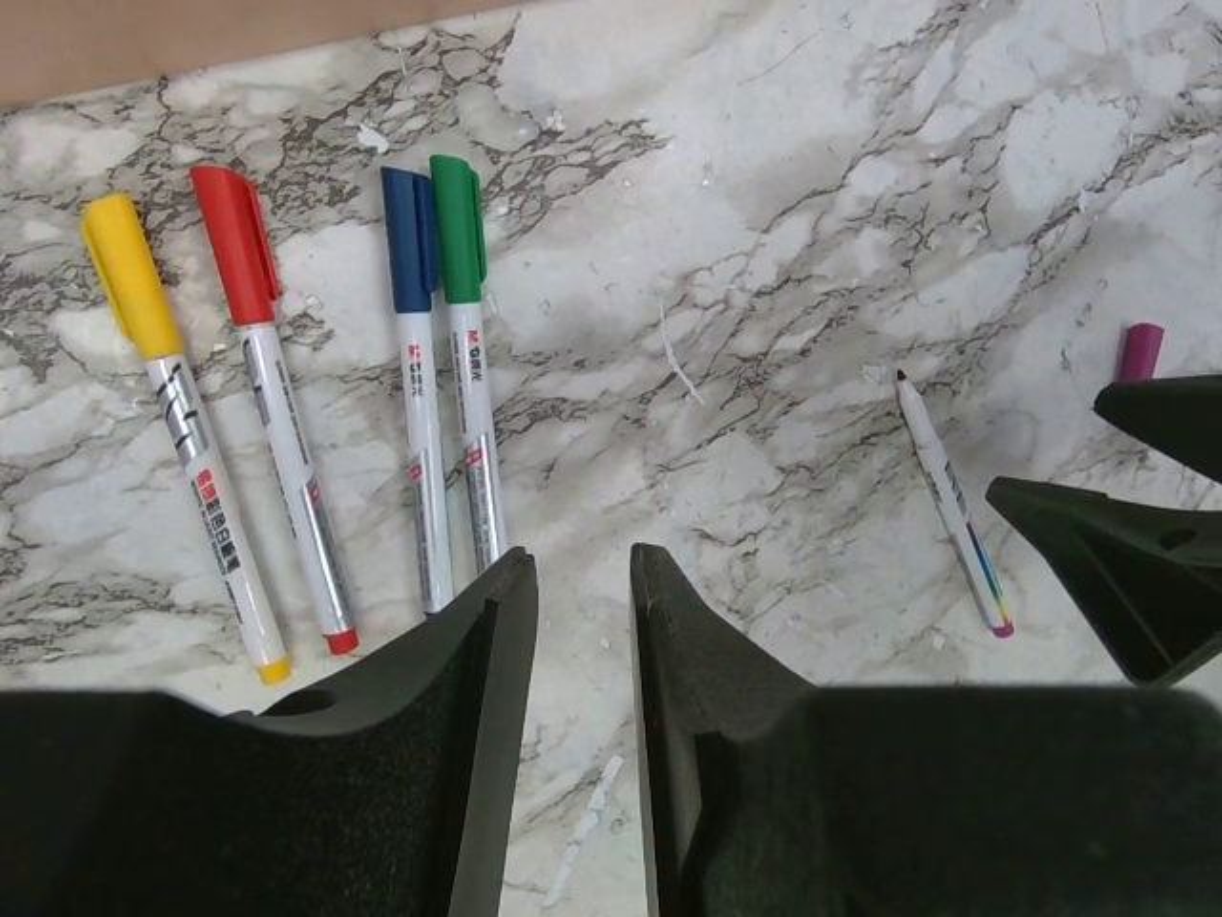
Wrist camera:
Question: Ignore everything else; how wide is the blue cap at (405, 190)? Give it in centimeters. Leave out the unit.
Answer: 1.3

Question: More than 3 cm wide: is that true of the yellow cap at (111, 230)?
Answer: no

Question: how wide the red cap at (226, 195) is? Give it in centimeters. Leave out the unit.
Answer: 1.4

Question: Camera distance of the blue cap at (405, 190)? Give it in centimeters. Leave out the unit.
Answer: 21.0

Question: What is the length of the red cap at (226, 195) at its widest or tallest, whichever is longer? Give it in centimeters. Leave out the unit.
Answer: 4.1

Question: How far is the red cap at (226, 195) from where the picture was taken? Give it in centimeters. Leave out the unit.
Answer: 19.6

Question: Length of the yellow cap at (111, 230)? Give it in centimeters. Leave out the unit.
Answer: 4.1

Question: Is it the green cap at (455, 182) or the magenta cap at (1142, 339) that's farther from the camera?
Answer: magenta cap

